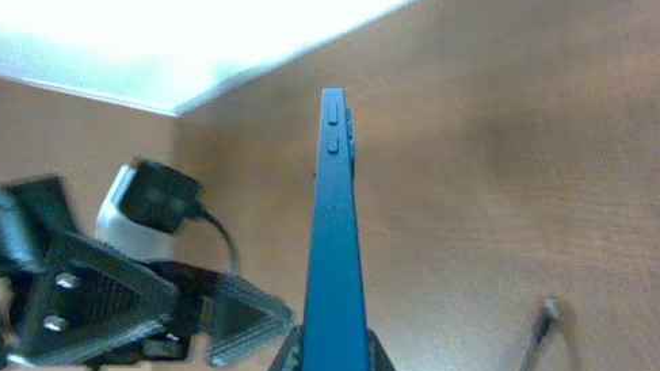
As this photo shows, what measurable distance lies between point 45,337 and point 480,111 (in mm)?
324

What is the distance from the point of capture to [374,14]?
47.4 cm

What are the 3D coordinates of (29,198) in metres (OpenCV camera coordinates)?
(-0.199, 0.009, 0.295)

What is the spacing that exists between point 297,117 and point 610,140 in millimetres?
373

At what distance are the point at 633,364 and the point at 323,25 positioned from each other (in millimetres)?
465

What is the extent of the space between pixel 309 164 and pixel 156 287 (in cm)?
34.1

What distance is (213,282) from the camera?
0.311 meters

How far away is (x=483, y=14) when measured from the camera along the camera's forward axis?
36.4cm

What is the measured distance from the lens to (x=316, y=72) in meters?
0.548

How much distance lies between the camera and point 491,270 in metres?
0.331

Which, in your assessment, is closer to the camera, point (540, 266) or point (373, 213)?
point (540, 266)

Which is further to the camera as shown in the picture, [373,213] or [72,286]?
[373,213]

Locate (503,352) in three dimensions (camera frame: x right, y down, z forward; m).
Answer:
(0.127, 0.122, 0.316)

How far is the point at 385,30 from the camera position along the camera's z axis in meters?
0.457

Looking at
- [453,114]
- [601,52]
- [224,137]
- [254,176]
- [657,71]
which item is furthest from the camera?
[224,137]

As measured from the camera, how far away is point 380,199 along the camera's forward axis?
1.427ft

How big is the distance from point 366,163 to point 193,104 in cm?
53.8

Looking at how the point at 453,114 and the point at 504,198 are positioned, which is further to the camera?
the point at 453,114

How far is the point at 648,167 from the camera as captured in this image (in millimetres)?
258

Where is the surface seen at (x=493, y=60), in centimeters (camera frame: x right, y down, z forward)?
(13.3, -10.1, 35.1)

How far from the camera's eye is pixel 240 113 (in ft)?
2.317

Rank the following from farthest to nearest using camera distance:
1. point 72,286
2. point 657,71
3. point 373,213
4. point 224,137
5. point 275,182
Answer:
point 224,137 > point 275,182 > point 373,213 > point 657,71 > point 72,286

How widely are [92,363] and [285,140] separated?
15.25 inches
